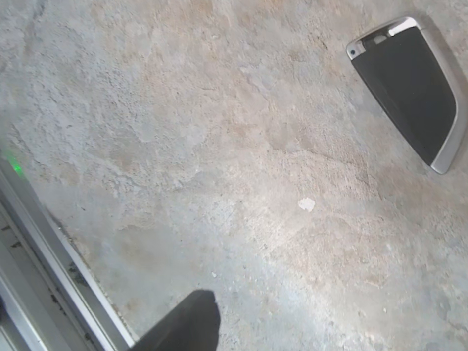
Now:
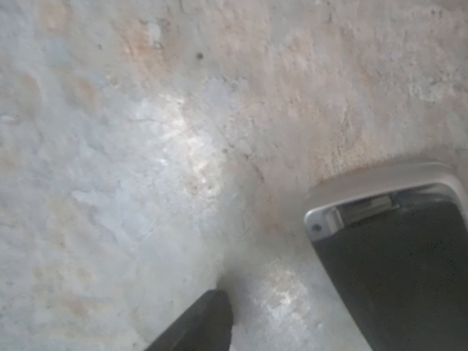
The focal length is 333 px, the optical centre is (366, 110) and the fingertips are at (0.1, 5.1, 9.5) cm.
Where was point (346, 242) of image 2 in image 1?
[368, 58]
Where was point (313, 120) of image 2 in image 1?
[347, 14]
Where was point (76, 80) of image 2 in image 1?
[243, 14]
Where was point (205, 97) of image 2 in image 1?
[297, 12]
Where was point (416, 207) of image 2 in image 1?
[398, 32]
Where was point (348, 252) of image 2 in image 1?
[369, 61]
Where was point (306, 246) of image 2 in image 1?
[351, 81]
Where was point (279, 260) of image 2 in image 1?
[338, 91]
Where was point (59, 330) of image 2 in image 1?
[232, 145]
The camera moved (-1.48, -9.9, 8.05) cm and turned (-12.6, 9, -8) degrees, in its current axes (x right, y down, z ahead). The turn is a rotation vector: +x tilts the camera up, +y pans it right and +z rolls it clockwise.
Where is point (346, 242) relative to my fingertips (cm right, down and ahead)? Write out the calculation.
Match in image 1: (368, 58)
Lens distortion: small
Corrected for the turn = (368, 58) rotated by (12.6, -9, 8) degrees = (327, -25)
Disparity in y = -25 − 242 = -267 px
Pixels from centre = -25 − 110 = -135 px
Depth = (focal length × move down − pixels from centre × move ahead) ÷ disparity = (333 × (-9.9) − (-135) × 8.05) ÷ (-267) = (-3296.7 − (-1086.75)) ÷ (-267) = -2209.95 ÷ (-267) = 8.3 cm
Right of the camera ≈ -0.5 cm
Down from the camera ≈ 3.1 cm
From the fingertips = (right, down, depth) − fingertips = (-0.5, 3.1, 8.3) − (0.1, 5.1, 9.5) = (-0.6, -2.0, -1.2) cm
Is that point where the fingertips would close? no
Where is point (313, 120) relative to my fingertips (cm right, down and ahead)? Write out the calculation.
Match in image 1: (347, 14)
Lens distortion: small
Corrected for the turn = (347, 14) rotated by (12.6, -9, 8) degrees = (310, -81)
Disparity in y = -81 − 120 = -201 px
Pixels from centre = -81 − 110 = -191 px
Depth = (focal length × move down − pixels from centre × move ahead) ÷ disparity = (333 × (-9.9) − (-191) × 8.05) ÷ (-201) = (-3296.7 − (-1537.55)) ÷ (-201) = -1759.15 ÷ (-201) = 8.8 cm
Right of the camera = (x − centre x) × depth ÷ focal length = (313 − 366) × 8.8 ÷ 333 = -1.4 cm
Down from the camera = (y − centre y) × depth ÷ focal length = (120 − 110) × 8.8 ÷ 333 = 0.3 cm
From the fingertips = (right, down, depth) − fingertips = (-1.4, 0.3, 8.8) − (0.1, 5.1, 9.5) = (-1.5, -4.8, -0.7) cm
Is that point where the fingertips would close? no
